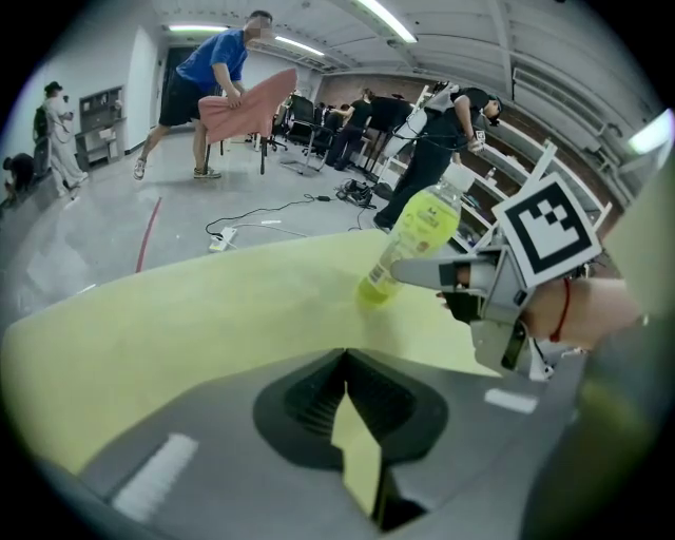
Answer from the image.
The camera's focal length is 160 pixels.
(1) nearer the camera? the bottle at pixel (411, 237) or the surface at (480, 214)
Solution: bottle at pixel (411, 237)
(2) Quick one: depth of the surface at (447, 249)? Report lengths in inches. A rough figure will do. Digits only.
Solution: 74
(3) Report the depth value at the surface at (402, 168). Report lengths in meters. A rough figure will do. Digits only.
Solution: 2.62
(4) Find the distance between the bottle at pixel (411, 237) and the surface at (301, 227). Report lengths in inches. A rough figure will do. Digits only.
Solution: 39
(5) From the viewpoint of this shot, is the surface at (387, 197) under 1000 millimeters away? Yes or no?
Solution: no
